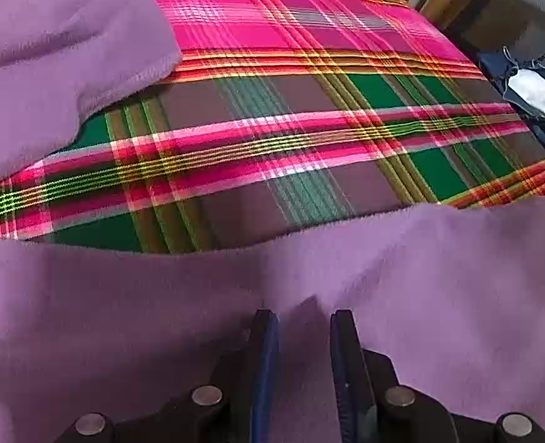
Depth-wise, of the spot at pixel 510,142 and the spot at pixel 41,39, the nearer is the spot at pixel 41,39.
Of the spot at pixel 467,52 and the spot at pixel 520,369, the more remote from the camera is the spot at pixel 467,52.
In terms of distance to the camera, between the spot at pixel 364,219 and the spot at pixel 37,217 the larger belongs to the spot at pixel 364,219.
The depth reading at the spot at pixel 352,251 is 6.5 inches.
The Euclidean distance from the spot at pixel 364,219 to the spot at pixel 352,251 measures 0.8 inches.
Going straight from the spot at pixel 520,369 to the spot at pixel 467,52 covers 33.3 inches.
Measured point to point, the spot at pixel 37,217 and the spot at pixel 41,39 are 3.2 inches apart.
